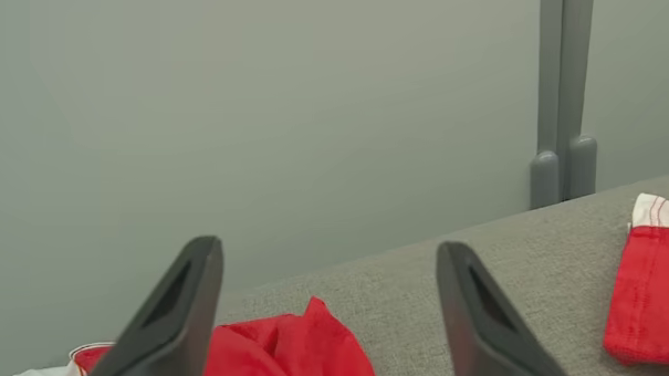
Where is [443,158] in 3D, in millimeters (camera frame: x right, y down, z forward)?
(128, -34, 643)

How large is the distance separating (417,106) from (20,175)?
1.388 feet

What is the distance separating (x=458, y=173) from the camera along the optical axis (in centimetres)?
65.8

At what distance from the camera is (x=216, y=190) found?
0.600 metres

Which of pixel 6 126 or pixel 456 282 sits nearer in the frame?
pixel 456 282

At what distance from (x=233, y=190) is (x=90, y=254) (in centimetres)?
18.1

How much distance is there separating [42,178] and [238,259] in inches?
9.22

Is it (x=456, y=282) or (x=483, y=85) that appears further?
(x=483, y=85)

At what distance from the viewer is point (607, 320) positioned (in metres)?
0.293

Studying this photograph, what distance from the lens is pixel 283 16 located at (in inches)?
20.89

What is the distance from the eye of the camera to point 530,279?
34.6 cm

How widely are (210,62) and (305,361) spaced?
1.123ft

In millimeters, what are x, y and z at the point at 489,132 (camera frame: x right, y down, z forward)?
(177, -64, 634)

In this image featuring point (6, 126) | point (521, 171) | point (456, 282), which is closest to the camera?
point (456, 282)

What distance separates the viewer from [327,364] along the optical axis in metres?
0.288

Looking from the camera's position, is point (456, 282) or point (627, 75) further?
point (627, 75)

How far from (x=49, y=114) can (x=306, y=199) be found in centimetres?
28.5

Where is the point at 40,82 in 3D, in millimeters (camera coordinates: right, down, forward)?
(-271, -98, 493)

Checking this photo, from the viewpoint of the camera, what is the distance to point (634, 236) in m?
0.335

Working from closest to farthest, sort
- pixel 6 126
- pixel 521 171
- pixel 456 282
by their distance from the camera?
1. pixel 456 282
2. pixel 6 126
3. pixel 521 171

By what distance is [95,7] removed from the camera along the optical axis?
1.544 feet

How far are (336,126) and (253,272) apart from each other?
21.0cm

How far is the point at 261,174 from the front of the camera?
1.994 ft
